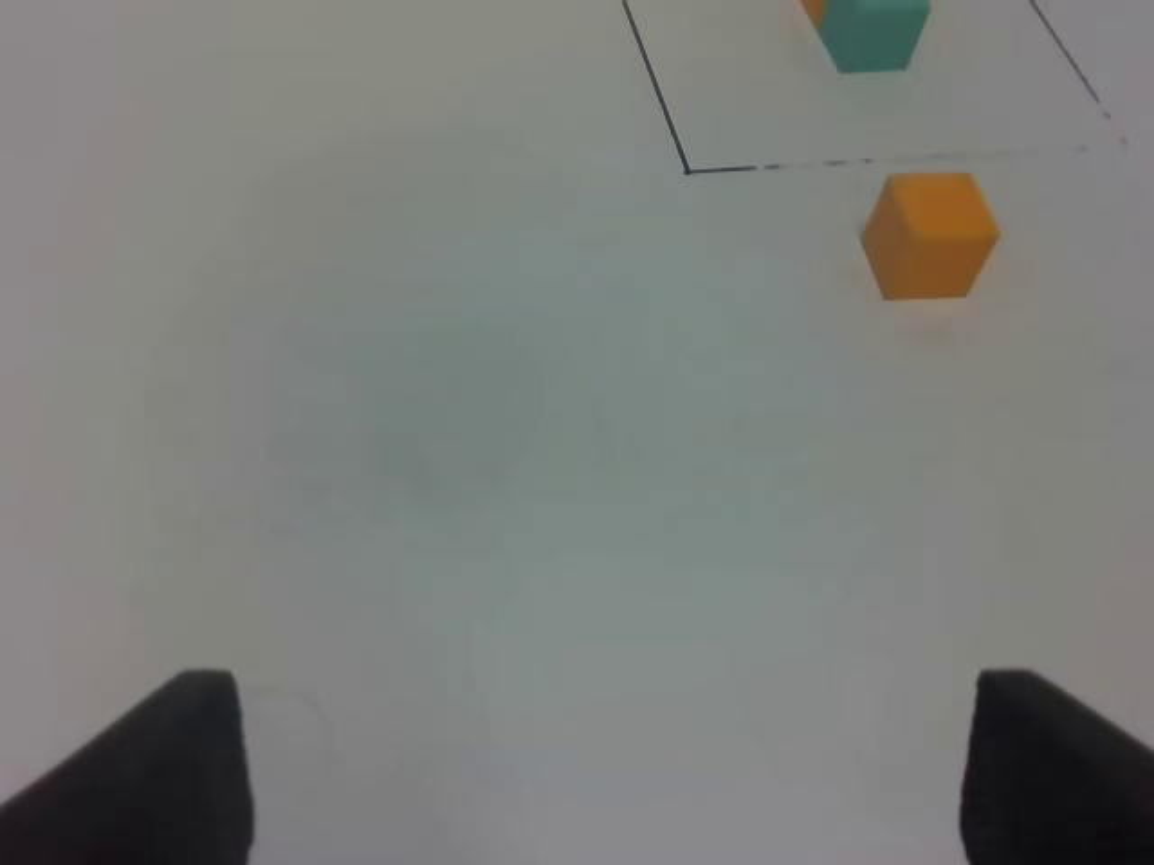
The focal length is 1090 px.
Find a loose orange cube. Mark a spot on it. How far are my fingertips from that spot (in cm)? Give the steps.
Where the fingertips would meet: pixel (616, 705), depth ≈ 12.4 cm
Loose orange cube: pixel (929, 233), depth ≈ 46.6 cm
Ahead = object depth − fingertip depth = 46.6 − 12.4 = 34.2 cm
Right of the fingertips ≈ 14.2 cm
Down from the fingertips ≈ -11.7 cm
Total distance = √(ahead² + right² + down²) = √(34.2² + 14.2² + (-11.7)²) = 38.8 cm
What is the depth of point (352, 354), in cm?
44.5
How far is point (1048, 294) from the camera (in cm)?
50.5
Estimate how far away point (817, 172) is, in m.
0.54
